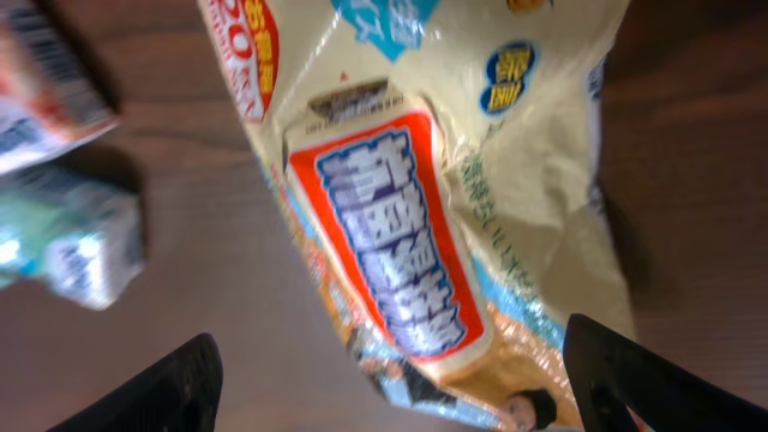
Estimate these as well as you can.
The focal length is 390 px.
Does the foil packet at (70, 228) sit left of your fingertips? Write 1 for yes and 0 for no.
1
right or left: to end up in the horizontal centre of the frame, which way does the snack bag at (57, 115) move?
Right.
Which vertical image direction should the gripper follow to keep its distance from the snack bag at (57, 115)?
Down.
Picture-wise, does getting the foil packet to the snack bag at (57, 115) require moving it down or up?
Up.
